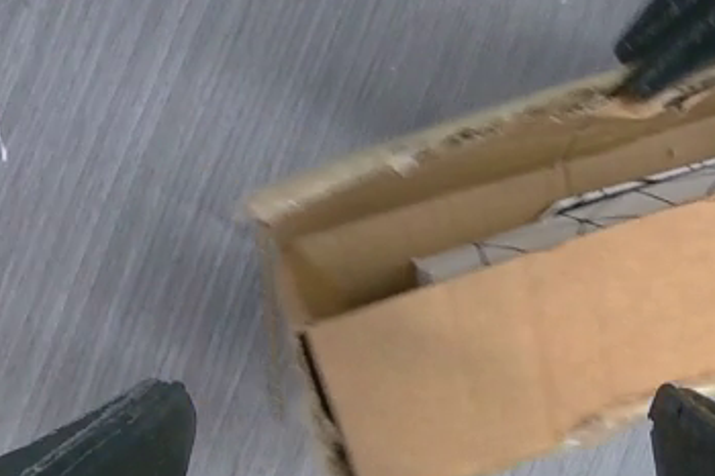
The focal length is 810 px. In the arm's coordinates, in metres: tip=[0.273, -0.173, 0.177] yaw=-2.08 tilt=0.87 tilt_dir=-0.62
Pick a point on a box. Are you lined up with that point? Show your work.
Box: pixel (450, 381)
Going straight down, the gripper lands at: (384, 362)
Offset right in the image ~ 0.020 m
Offset up in the image ~ -0.006 m
Image right, in the arm's axes = (cos(yaw), sin(yaw)) = (cos(-2.08), sin(-2.08)) = (-0.487, -0.873)
Image up, in the arm's axes = (-sin(yaw), cos(yaw)) = (0.873, -0.487)
Move = offset right * image right + offset up * image up = 0.020 * (-0.487, -0.873) + (-0.006) * (0.873, -0.487) = (-0.015, -0.015) m
Goal = tip + move = (0.273, -0.173) + (-0.015, -0.015) = (0.258, -0.188) m
Distance to move = sqrt((-0.015)**2 + (-0.015)**2) = 0.021 m
Lined up (within 0.02 m)? 0.021 >= 0.02, so no
